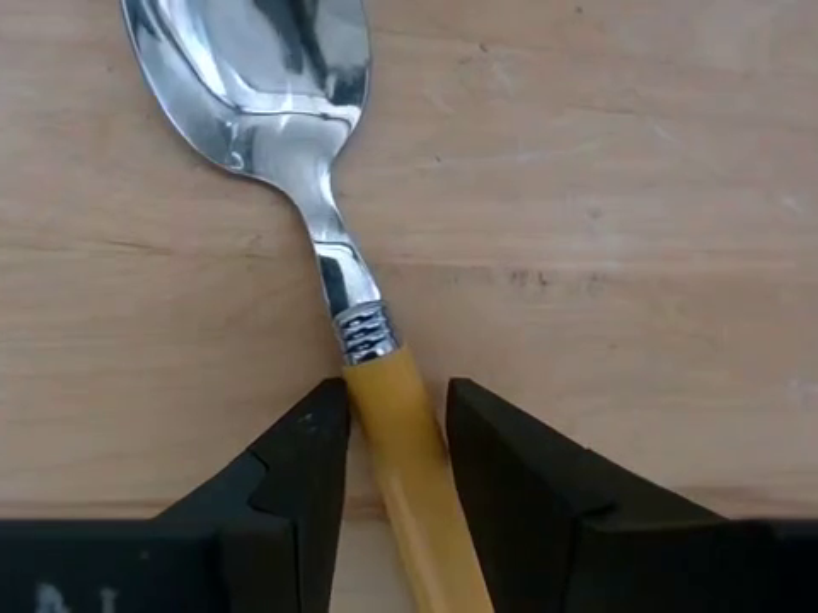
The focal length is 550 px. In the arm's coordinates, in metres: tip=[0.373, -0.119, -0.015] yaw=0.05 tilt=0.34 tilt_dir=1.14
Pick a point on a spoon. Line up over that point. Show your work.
Spoon: at (299, 118)
Going straight down, the gripper lands at: (389, 407)
Offset right in the image ≈ -0.018 m
Offset up in the image ≈ 0.053 m
Image right, in the arm's axes = (cos(yaw), sin(yaw)) = (cos(0.05), sin(0.05)) = (0.999, 0.050)
Image up, in the arm's axes = (-sin(yaw), cos(yaw)) = (-0.050, 0.999)
Move = offset right × image right + offset up × image up = -0.018 × (0.999, 0.050) + 0.053 × (-0.050, 0.999) = (-0.021, 0.052) m
New position = tip + move = (0.373, -0.119) + (-0.021, 0.052) = (0.352, -0.067) m
Length of the move = √((-0.021)² + 0.052²) = 0.056 m
Lined up before the move (within 0.02 m)? 0.056 ≥ 0.02, so no
